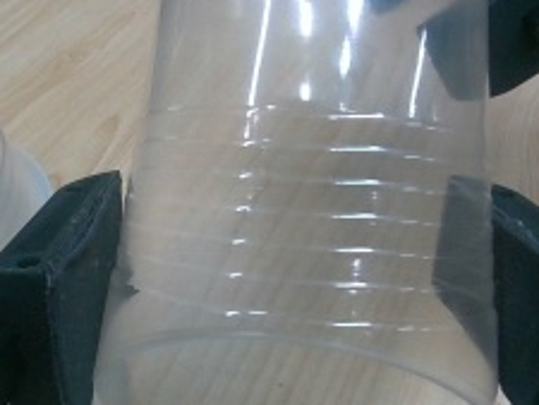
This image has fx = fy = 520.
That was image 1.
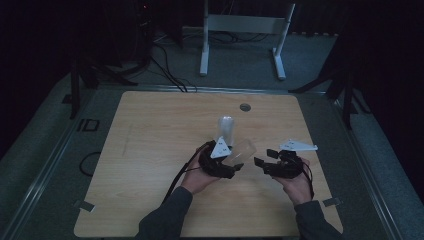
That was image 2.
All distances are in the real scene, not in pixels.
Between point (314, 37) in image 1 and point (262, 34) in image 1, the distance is 1 centimeter.
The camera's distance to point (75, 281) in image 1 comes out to 8 centimeters.
